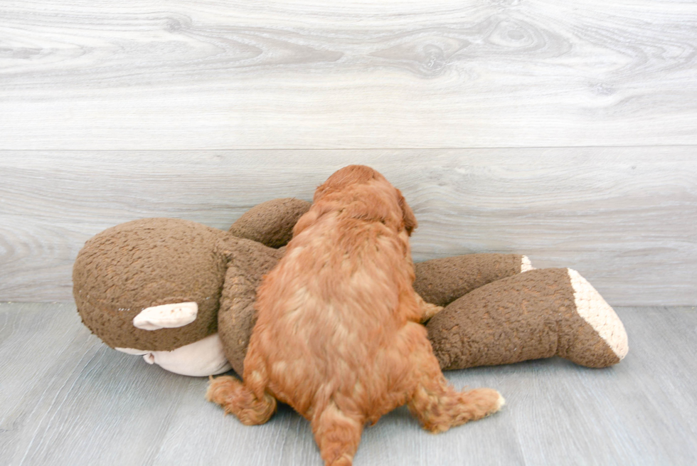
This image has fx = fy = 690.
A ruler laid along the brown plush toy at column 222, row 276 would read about 0.550 m.
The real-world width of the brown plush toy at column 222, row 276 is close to 0.181 m.
